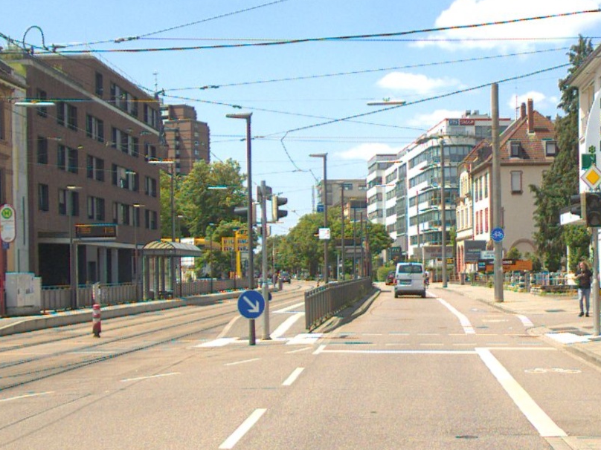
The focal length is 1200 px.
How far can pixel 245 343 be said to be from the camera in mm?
27742

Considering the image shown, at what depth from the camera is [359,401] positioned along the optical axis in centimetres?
1460

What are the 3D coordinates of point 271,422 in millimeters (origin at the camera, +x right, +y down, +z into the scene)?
(-288, 1944, 12389)

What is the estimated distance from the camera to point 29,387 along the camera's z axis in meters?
18.4

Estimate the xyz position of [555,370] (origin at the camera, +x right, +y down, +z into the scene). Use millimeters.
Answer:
(4205, 2277, 19447)

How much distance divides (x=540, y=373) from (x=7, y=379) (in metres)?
8.64

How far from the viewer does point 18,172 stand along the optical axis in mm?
75540

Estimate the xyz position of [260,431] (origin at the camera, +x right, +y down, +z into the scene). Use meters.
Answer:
(-0.38, 1.91, 11.71)

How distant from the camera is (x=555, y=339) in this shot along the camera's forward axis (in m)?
27.7

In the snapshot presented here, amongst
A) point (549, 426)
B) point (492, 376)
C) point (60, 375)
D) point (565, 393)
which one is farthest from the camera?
point (60, 375)

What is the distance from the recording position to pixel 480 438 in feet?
37.1

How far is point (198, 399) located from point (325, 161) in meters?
21.7

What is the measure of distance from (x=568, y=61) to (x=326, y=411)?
68.8m

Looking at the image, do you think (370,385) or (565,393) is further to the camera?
(370,385)

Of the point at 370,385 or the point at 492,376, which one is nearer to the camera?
the point at 370,385

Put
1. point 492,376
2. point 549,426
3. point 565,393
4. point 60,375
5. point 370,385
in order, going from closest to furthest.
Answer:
point 549,426, point 565,393, point 370,385, point 492,376, point 60,375

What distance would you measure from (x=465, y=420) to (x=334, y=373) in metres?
6.13

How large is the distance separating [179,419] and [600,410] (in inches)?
189

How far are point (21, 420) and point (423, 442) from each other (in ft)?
16.1

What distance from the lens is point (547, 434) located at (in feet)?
37.4

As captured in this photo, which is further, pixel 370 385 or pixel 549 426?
pixel 370 385

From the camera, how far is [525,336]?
96.7 feet

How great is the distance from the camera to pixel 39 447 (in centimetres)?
1137
